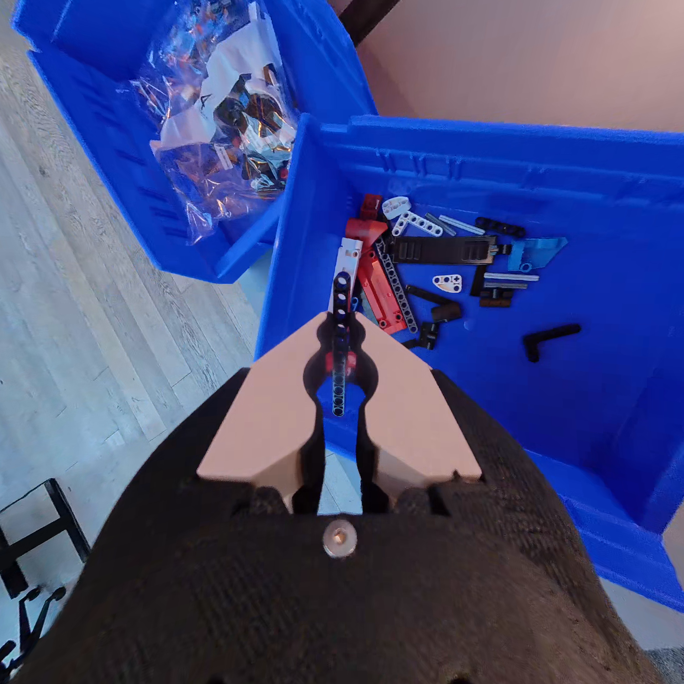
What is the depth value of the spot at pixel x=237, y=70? about 26.3 cm
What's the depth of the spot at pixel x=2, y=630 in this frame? about 238.2 cm
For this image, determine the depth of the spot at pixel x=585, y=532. about 17.9 cm
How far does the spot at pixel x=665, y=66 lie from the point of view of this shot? about 19.4 cm
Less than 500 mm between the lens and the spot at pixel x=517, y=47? yep
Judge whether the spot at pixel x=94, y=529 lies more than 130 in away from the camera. nope
